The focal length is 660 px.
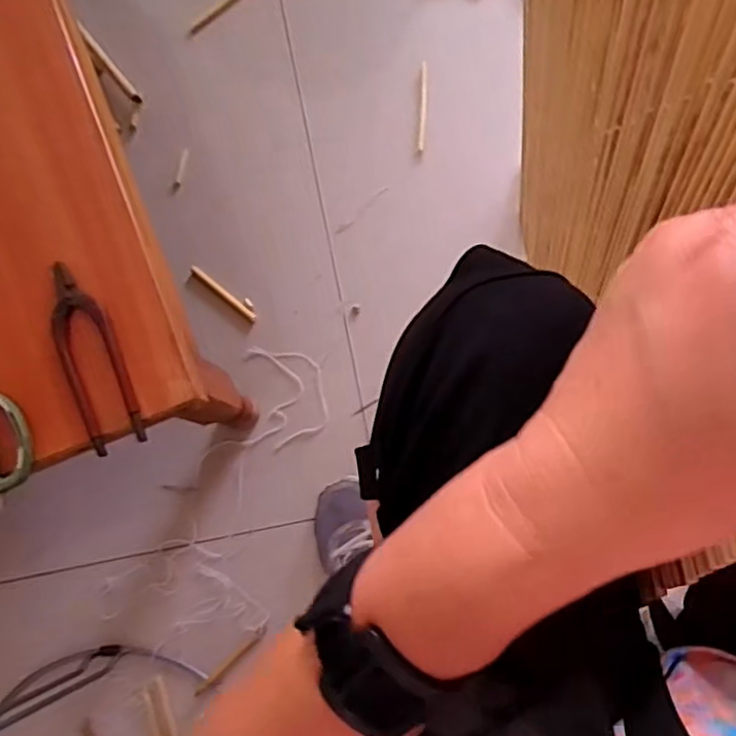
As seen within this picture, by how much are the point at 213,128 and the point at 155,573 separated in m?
0.52

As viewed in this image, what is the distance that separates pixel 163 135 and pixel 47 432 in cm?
43.7

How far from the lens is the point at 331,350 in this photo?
0.76 meters

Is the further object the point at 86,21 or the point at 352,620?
the point at 86,21

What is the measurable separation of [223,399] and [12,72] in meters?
0.31

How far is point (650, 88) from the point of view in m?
0.34

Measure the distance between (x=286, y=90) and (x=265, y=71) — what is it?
36 mm

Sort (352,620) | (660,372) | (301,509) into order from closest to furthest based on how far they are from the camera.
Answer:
(660,372)
(352,620)
(301,509)

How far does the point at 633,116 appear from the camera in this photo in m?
0.36

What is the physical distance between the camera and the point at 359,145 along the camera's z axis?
0.81 m

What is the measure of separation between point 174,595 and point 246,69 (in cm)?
61.0

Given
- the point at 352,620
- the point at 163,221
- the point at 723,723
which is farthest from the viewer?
the point at 163,221

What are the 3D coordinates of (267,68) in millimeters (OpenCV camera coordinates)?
(-108, -332, 847)

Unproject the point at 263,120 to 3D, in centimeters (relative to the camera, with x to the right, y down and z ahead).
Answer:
(-11.3, -27.2, 83.6)

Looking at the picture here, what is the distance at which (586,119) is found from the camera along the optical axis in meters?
0.43

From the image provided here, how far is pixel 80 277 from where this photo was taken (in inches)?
22.20

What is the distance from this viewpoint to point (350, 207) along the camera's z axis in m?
0.80

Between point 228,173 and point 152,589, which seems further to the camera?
point 228,173

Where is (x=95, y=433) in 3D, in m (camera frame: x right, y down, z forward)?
(-0.207, 0.058, 0.534)

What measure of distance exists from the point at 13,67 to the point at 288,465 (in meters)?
0.42

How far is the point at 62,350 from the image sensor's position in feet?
1.81

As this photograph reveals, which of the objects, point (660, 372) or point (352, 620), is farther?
point (352, 620)

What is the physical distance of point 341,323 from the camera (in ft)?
2.52
